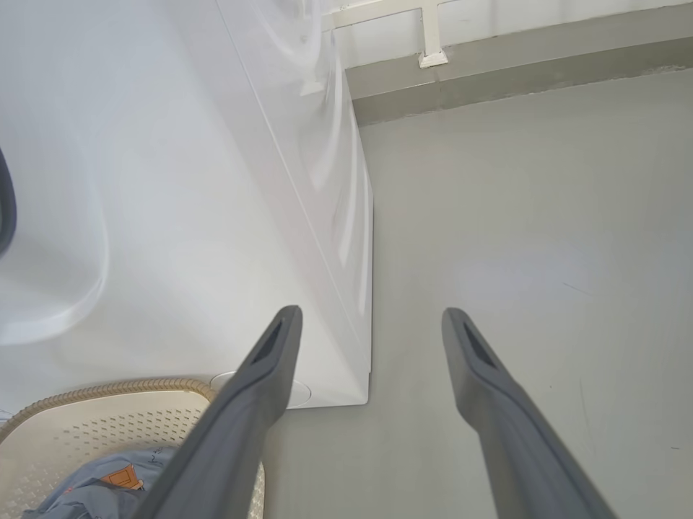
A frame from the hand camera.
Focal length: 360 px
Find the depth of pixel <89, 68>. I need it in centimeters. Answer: I'd say 13.4 centimeters.
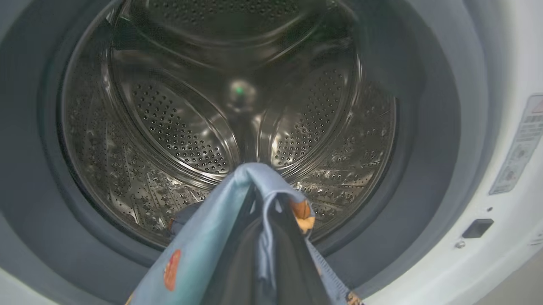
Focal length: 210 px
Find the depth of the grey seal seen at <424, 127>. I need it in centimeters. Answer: I'd say 13.7 centimeters.
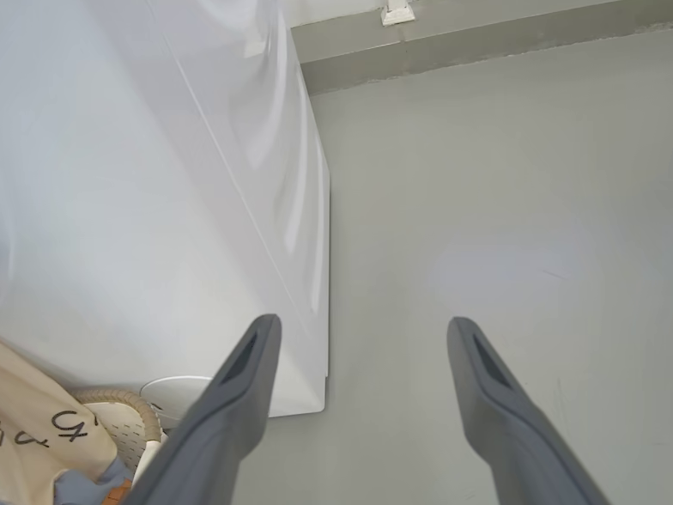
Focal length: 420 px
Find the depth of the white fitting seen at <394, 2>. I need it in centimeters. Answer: I'd say 74.0 centimeters.
